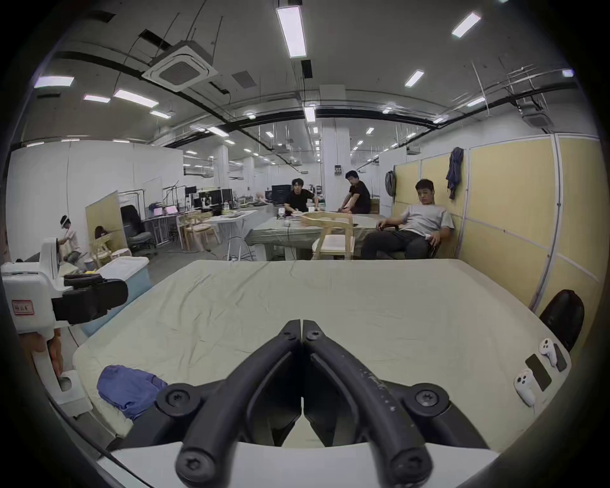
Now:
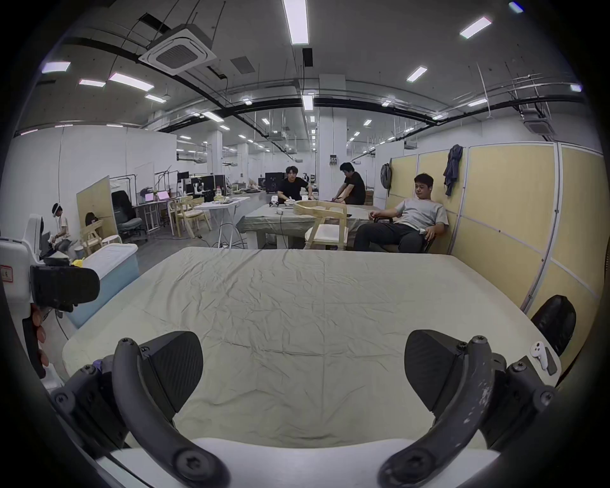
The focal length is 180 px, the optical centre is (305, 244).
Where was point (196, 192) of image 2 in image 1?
[204, 206]
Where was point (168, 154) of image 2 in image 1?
[175, 169]
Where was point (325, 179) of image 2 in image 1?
[331, 190]
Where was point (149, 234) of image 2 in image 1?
[158, 248]
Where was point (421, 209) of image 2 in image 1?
[426, 215]
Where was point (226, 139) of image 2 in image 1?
[231, 153]
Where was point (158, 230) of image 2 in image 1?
[167, 243]
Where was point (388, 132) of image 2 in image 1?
[391, 139]
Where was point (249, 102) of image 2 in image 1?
[252, 116]
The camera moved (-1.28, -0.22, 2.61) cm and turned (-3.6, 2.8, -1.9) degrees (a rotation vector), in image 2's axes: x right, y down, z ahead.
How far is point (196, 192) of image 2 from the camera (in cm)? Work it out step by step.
In image 1: (204, 206)
Lens distortion: too large to triangulate
Estimated depth ≈ 530.4 cm
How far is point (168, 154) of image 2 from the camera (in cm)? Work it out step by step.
In image 1: (175, 169)
Lens distortion: too large to triangulate
Estimated depth ≈ 458.0 cm
